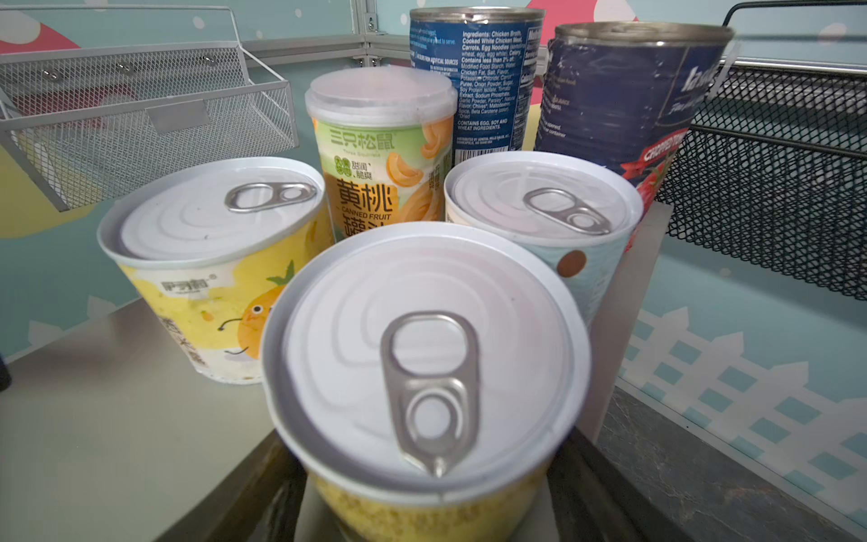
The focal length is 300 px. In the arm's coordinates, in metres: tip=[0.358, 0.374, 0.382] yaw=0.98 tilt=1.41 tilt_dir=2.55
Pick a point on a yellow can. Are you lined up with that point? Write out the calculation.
Yellow can: at (422, 357)
Spot straight below the gripper: (422, 432)
Gap right in the picture: about 0.000 m
Gap up in the picture: about -0.005 m (as if seen from straight overhead; perspective puts the point's pixel above the landing spot)
Picture right, in the arm's axes = (cos(yaw), sin(yaw)) = (cos(0.98), sin(0.98)) = (0.557, 0.830)
Picture up, in the arm's axes = (-sin(yaw), cos(yaw)) = (-0.830, 0.557)
Move = gap right * picture right + gap up * picture up = 0.000 * (0.557, 0.830) + (-0.005) * (-0.830, 0.557) = (0.004, -0.003) m
Target = tip + move = (0.358, 0.374) + (0.004, -0.003) = (0.362, 0.371) m
Length of the move = sqrt(0.004^2 + (-0.003)^2) = 0.005 m
Lined up (within 0.02 m)? 0.005 < 0.02, so yes
